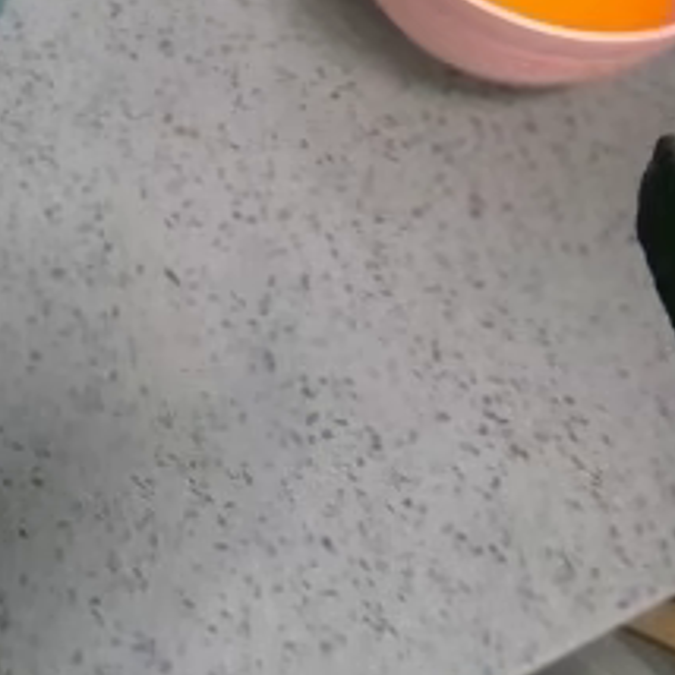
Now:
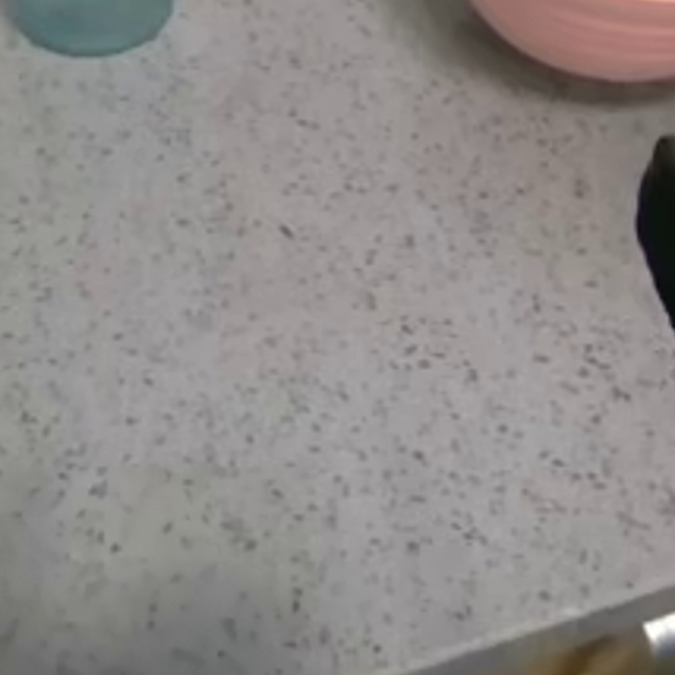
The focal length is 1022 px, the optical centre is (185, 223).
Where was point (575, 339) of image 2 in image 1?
[475, 390]
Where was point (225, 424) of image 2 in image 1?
[126, 527]
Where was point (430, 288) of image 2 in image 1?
[329, 340]
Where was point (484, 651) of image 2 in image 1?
out of view
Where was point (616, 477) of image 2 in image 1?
[515, 548]
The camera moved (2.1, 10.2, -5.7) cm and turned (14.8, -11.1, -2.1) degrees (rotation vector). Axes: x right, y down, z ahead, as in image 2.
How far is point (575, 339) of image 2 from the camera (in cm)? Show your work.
Same point in image 1: (475, 390)
Lens distortion: small
With the camera's turn undone = (475, 390) rotated by (-14.8, 11.1, 2.1) degrees = (730, 725)
Disparity in y = 725 - 339 = 386 px
Pixels from centre = 725 - 223 = 502 px
Depth = (focal length · move down - pixels from centre · move ahead) / disparity = (1022 · 10.2 - 502 · (-5.7)) / 386 = (10424.4 - (-2861.4)) / 386 = 13285.8 / 386 = 34.4 cm
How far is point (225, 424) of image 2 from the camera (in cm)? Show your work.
Same point in image 1: (126, 527)
Lens distortion: small
With the camera's turn undone = (126, 527) rotated by (-14.8, 11.1, 2.1) degrees = (313, 851)
Disparity in y = 851 - 424 = 427 px
Pixels from centre = 851 - 223 = 628 px
Depth = (focal length · move down - pixels from centre · move ahead) / disparity = (1022 · 10.2 - 628 · (-5.7)) / 427 = (10424.4 - (-3579.6)) / 427 = 14004 / 427 = 32.8 cm
